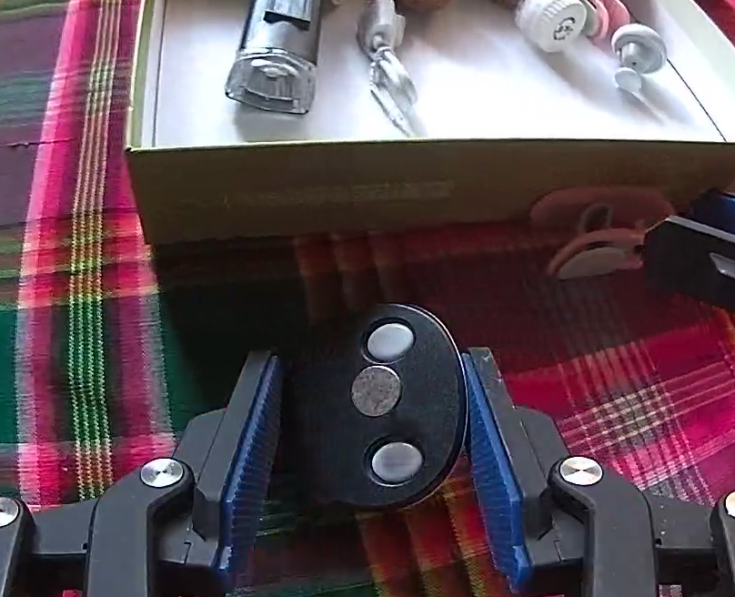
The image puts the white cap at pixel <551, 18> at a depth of 0.195 metres.
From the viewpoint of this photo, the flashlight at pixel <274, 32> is 0.156 metres away.
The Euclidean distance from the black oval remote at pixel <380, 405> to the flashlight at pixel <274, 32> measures 0.115 metres.
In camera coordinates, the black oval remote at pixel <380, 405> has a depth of 0.116 metres.
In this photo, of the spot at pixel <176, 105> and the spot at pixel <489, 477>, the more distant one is the spot at pixel <176, 105>.
